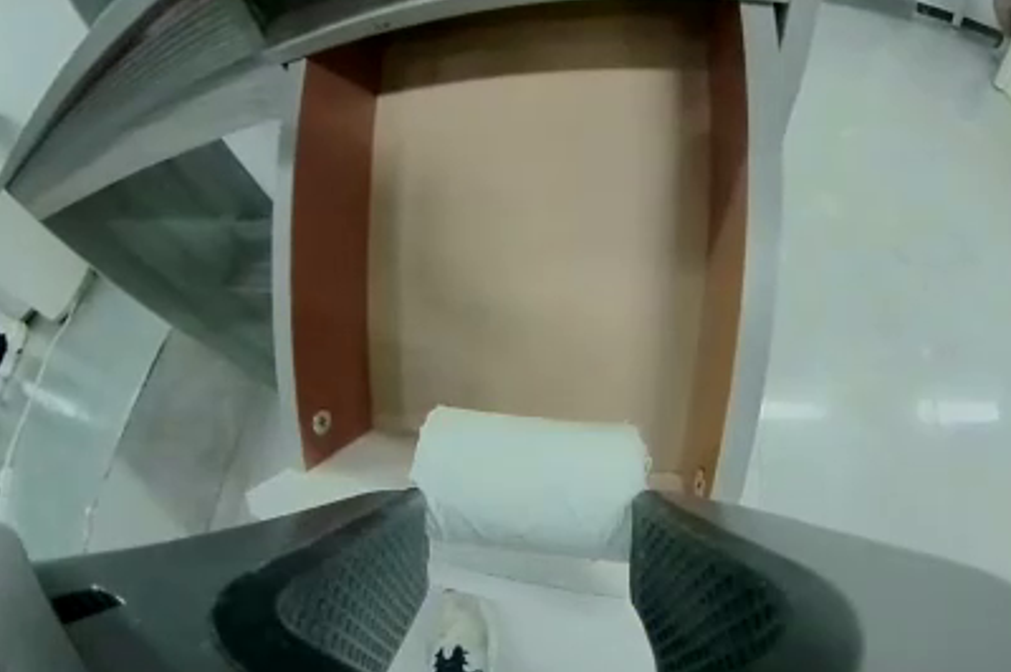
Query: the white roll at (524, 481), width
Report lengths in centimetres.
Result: 3.0 cm
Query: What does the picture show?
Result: A gripper holds a white roll at the front of an open, empty drawer with reddish-brown inner sides, above a pale shiny floor.
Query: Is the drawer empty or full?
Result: Empty
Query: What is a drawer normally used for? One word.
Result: Storage
